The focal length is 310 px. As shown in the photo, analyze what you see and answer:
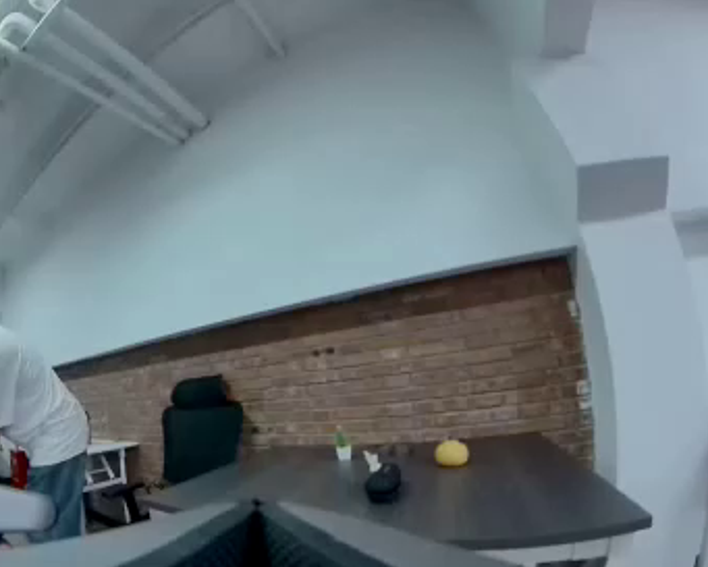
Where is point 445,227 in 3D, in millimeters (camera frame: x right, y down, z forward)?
(366, -226, 1304)

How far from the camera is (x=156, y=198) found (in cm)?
186.0

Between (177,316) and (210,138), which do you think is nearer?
(177,316)

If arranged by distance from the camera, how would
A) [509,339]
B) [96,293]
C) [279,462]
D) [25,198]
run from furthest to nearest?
[25,198]
[96,293]
[509,339]
[279,462]

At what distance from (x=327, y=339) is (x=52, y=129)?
2776mm

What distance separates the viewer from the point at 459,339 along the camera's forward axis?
1.300 metres

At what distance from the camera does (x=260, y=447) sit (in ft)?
4.466

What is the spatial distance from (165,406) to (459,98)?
2.321 meters

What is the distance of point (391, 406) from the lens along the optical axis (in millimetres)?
1287

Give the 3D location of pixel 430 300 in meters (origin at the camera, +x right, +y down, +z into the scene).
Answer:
(0.327, 0.066, 1.371)

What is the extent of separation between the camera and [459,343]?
4.249 ft

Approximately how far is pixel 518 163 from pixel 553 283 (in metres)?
0.498

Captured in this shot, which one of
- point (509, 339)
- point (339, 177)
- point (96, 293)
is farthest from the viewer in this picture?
point (96, 293)

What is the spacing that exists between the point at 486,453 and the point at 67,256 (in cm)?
336.4

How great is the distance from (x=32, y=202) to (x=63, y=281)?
110.4cm

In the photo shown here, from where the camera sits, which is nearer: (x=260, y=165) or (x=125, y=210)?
(x=260, y=165)

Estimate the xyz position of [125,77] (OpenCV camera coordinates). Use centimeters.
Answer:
(-130.9, -139.0, 151.2)

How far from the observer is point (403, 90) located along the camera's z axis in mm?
1536

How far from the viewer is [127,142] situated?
2145 mm

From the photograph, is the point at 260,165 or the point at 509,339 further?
the point at 260,165

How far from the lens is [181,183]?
1811 millimetres

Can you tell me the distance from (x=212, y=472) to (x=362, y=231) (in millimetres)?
1145

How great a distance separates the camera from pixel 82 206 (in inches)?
87.22
